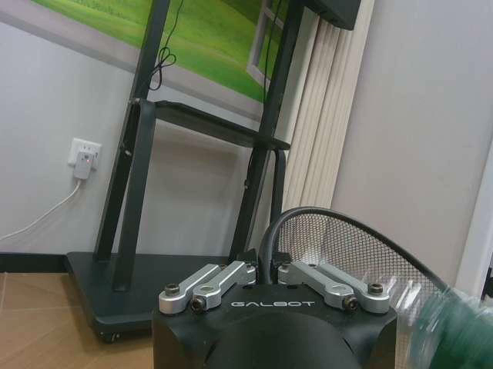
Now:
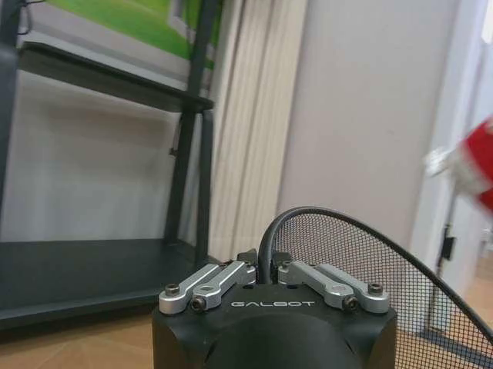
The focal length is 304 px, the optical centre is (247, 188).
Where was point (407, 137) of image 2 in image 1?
[455, 184]
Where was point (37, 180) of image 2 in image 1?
hidden
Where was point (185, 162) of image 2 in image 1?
[254, 192]
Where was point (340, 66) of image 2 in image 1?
[393, 114]
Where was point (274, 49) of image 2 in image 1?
[334, 95]
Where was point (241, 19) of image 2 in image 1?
[309, 70]
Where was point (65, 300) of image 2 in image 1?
hidden
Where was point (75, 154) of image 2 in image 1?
[166, 180]
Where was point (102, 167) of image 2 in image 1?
[184, 192]
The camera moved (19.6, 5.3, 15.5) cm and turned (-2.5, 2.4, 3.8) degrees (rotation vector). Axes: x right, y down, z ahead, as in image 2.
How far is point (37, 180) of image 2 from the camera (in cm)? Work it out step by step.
Same point in image 1: hidden, so can't triangulate
Depth ≈ 90.8 cm
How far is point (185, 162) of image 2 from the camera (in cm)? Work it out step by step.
Same point in image 1: (254, 192)
Lens distortion: small
With the camera's turn undone = (254, 192) rotated by (2.5, -2.4, -3.8) degrees = (241, 179)
Shift in x = 241 - 185 = 56 px
Pixels from centre = 241 - 247 = -6 px
Depth = (focal length · move right - pixels from centre · move ahead) / shift = (304 · 19.6 - (-6) · 15.5) / 56 = (5958.4 - (-93)) / 56 = 6051.4 / 56 = 108.1 cm
